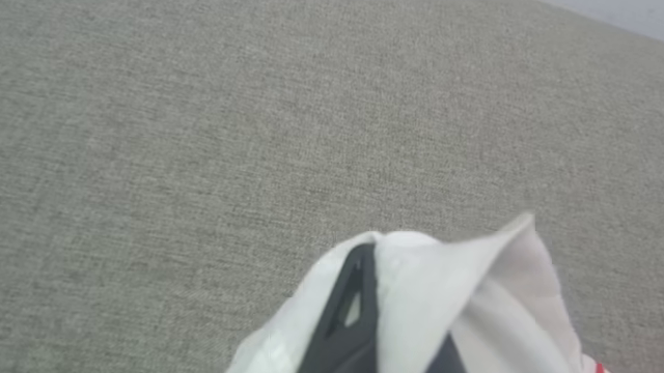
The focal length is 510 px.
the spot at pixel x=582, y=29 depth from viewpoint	0.358 metres.
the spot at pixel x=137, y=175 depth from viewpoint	0.199 metres.
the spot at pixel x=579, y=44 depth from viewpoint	0.343 metres.
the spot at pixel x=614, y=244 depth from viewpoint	0.215 metres.
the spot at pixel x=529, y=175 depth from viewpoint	0.234 metres.
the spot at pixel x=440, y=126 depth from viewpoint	0.247 metres.
